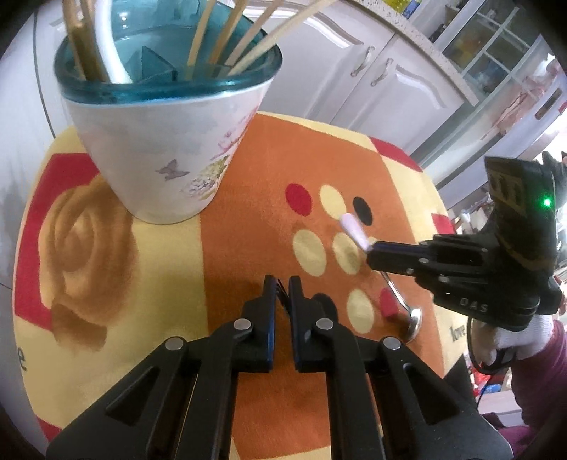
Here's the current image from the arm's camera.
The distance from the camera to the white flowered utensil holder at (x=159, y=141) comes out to 2.7 in.
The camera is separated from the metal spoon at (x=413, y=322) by 7.4 in.
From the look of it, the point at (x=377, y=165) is 11.6 in from the camera.
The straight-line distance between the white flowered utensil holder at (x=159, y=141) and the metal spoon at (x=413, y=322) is 10.2 in.
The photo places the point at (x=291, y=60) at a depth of 15.8 in.
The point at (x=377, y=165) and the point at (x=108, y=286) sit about 13.8 in from each other.
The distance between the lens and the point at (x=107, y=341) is 3.8 in.
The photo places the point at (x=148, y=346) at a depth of 4.3 in.
